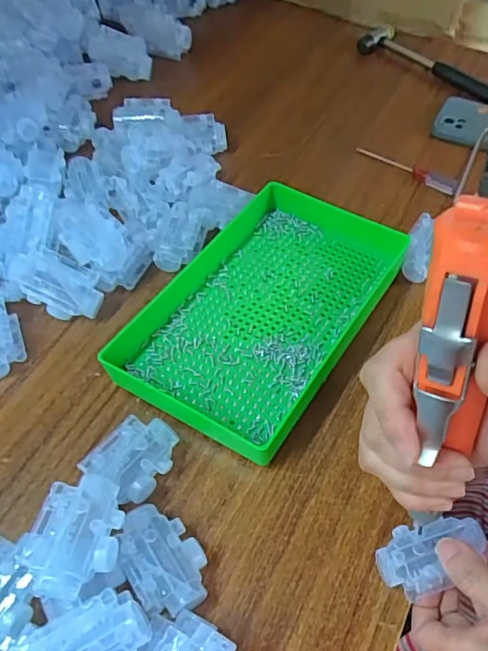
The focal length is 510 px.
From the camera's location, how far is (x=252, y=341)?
1.380 feet

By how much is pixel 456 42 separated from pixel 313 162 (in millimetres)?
323

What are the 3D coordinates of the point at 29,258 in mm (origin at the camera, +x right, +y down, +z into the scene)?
(-167, -46, 445)

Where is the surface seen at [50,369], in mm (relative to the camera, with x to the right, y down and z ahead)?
(-152, 41, 432)

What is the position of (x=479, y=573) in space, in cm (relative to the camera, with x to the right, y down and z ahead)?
(13.6, 14.4, 26.1)

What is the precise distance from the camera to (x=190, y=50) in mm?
720

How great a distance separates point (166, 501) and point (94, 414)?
95mm

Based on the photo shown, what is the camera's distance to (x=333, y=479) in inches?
13.95

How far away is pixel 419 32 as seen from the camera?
737mm

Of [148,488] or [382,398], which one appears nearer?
[382,398]

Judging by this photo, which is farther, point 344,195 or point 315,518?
point 344,195

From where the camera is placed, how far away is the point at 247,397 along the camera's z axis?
38.9cm

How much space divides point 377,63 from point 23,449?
0.63m

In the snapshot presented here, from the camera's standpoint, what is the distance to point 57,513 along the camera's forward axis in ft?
0.99

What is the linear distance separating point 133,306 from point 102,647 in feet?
0.93

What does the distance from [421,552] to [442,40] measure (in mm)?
701

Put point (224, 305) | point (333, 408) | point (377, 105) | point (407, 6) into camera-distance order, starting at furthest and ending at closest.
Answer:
point (407, 6)
point (377, 105)
point (224, 305)
point (333, 408)

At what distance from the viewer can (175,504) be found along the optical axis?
35.0 centimetres

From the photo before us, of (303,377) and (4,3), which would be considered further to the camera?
(4,3)

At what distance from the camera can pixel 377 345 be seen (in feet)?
1.40

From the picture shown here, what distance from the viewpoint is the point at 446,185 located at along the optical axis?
54.0 cm

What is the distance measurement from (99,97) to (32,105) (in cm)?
12.6

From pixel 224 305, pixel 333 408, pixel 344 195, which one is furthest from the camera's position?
pixel 344 195
